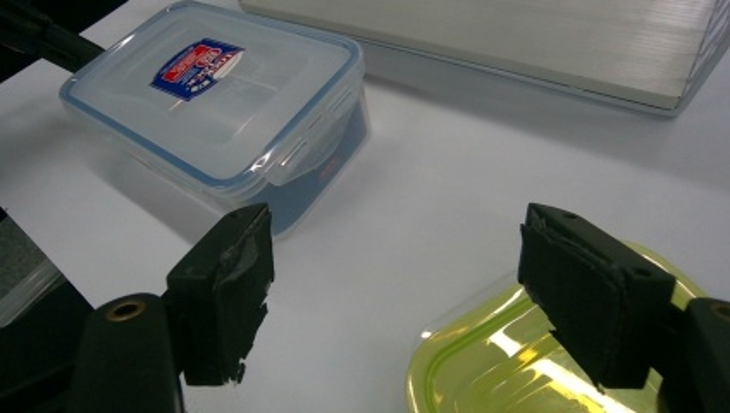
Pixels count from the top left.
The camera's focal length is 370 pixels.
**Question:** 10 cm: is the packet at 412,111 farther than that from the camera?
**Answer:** I'd need a view that shows the packet, and this one doesn't.

